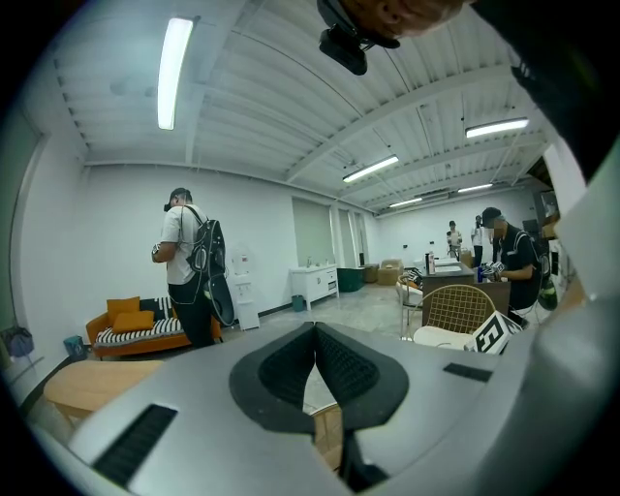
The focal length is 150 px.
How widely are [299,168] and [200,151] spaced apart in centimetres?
177.8

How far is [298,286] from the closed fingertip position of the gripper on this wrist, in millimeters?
2857

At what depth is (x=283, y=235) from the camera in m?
3.032

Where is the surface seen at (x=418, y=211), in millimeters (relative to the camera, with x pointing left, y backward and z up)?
(-3964, -4823, 1439)

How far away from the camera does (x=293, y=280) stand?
2974 millimetres

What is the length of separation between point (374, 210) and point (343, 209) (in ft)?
5.094

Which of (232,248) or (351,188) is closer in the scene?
(232,248)

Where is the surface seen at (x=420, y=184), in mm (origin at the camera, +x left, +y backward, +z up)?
(-3373, -3809, 2047)

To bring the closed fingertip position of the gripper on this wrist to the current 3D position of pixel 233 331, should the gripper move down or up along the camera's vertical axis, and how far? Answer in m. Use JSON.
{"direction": "down", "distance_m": 1.215}

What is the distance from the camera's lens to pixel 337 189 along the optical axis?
4.061m

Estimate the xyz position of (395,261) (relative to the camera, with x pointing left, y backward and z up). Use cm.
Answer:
(-246.5, -408.3, -35.2)

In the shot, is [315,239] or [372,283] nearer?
[315,239]

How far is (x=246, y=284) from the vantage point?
208.6 centimetres

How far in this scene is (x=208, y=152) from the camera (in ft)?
6.078

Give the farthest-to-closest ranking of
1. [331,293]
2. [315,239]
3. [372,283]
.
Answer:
1. [372,283]
2. [315,239]
3. [331,293]

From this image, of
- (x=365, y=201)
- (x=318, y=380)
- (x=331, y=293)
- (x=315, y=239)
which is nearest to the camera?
(x=318, y=380)

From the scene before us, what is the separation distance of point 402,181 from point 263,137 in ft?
12.476

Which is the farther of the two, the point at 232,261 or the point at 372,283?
the point at 372,283

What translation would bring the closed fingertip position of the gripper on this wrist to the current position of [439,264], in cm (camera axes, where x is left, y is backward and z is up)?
(-156.8, -140.2, -14.2)

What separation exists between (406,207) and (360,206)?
1831 millimetres

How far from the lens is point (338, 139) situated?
75.62 inches

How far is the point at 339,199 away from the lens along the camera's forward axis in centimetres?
423.3

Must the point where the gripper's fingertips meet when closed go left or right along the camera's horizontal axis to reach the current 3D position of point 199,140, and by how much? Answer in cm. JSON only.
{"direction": "left", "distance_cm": 170.7}

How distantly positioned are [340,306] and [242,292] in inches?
71.08

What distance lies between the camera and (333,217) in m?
4.322

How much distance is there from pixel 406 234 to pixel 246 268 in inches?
219.12

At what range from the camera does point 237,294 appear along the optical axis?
1991mm
